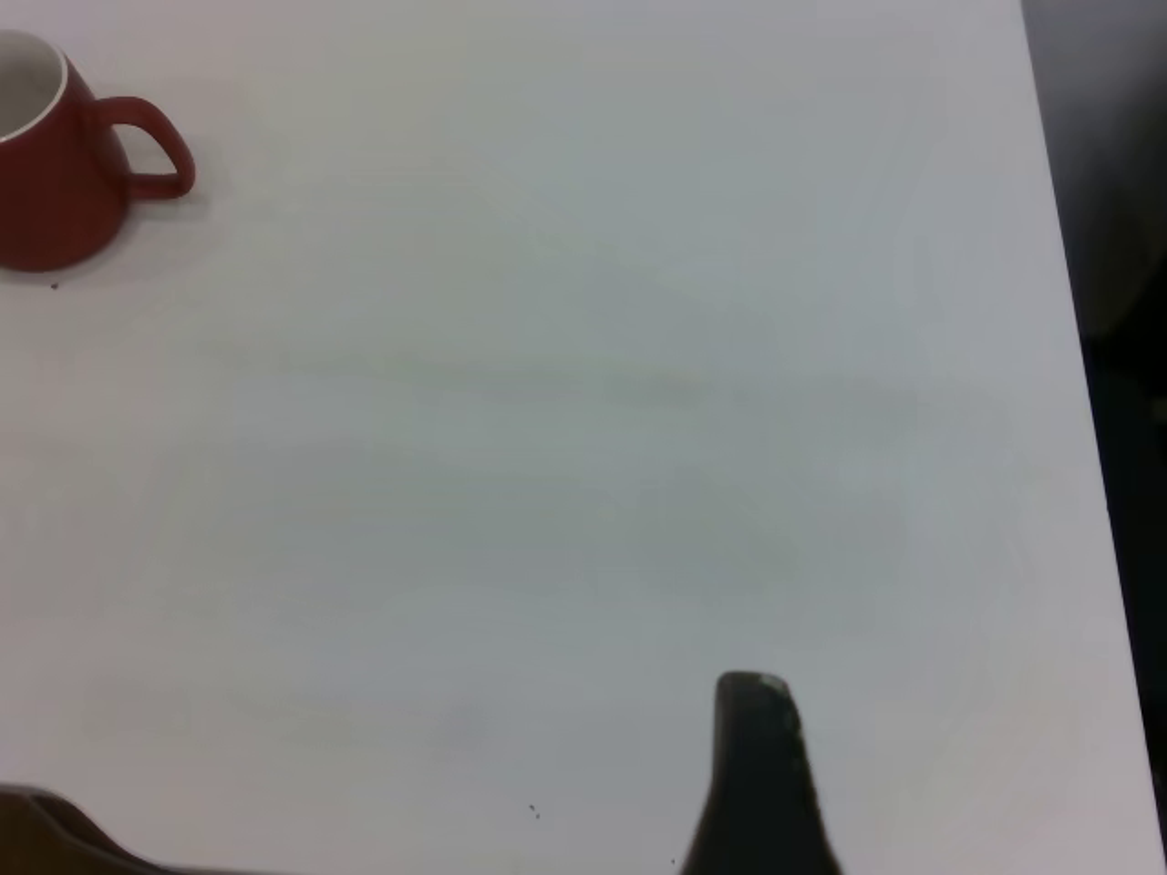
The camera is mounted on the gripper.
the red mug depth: 20.8 inches
